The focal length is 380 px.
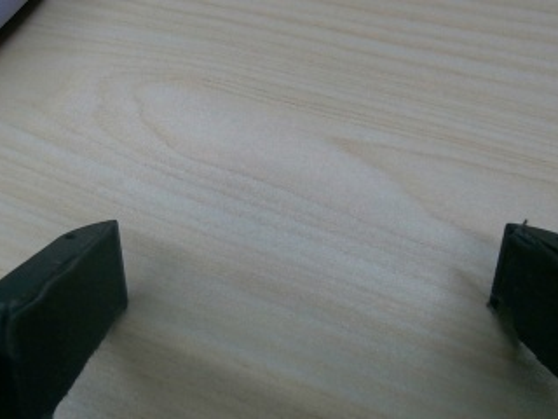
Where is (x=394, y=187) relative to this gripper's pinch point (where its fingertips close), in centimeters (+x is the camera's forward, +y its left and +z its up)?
(0.1, -2.8, 1.3)

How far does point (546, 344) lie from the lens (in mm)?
72

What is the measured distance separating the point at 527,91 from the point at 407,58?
4.2 cm

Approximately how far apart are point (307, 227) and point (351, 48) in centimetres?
7.5

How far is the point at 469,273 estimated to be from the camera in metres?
0.102

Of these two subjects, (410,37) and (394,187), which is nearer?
(394,187)

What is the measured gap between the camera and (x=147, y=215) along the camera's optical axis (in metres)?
0.109

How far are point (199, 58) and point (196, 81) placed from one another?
0.037 feet

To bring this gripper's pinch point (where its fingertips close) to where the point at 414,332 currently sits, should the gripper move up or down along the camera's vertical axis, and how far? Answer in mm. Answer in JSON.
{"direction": "down", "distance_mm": 24}

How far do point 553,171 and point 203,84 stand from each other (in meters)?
0.116

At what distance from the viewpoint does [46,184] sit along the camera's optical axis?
0.114 m

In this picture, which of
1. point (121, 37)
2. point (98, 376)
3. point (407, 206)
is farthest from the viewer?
point (121, 37)

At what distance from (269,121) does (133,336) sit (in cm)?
7.6

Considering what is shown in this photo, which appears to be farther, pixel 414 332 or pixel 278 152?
pixel 278 152

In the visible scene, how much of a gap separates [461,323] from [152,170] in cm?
9.7

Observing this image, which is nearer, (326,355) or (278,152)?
(326,355)

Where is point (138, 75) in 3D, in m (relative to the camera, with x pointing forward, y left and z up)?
(0.134, 0.050, 0.048)

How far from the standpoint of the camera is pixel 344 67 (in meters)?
0.136

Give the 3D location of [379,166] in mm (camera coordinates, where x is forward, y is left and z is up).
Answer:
(117, -31, 13)

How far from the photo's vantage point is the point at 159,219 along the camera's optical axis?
10.9cm

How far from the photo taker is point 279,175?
0.379 feet

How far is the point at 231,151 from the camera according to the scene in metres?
0.120

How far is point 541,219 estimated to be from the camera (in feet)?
0.359

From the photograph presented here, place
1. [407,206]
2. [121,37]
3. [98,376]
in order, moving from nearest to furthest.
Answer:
1. [98,376]
2. [407,206]
3. [121,37]

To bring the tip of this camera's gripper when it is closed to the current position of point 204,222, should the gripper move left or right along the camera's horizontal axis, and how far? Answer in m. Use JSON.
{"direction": "left", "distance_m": 0.028}

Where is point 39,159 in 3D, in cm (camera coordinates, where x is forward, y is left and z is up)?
(11.8, 7.6, 1.6)

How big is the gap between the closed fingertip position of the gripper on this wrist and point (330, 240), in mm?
10
